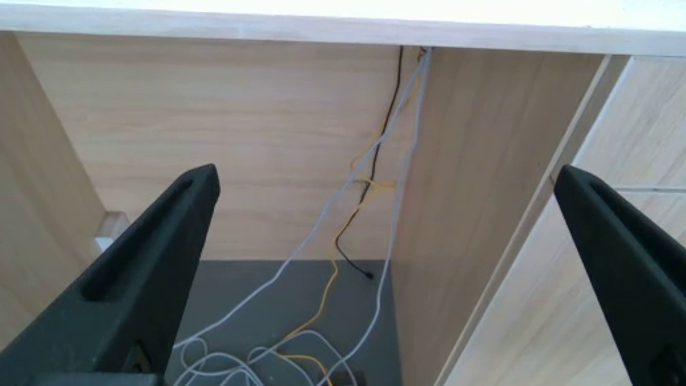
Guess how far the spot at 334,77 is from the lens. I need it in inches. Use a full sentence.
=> The distance from the camera to the spot at 334,77 comes out to 33.5 inches.
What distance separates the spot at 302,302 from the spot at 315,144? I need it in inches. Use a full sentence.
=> The distance separating the spot at 302,302 and the spot at 315,144 is roughly 18.0 inches.
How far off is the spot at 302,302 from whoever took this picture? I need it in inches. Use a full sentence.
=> The estimated depth of the spot at 302,302 from the camera is 46.5 inches.
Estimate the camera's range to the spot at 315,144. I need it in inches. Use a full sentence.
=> The distance from the camera to the spot at 315,144 comes out to 38.1 inches.
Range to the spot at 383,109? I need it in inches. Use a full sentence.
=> In this image, the depth of the spot at 383,109 is roughly 35.5 inches.
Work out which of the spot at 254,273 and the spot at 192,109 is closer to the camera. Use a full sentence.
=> Of the spot at 254,273 and the spot at 192,109, the one in front from the camera's view is the spot at 192,109.
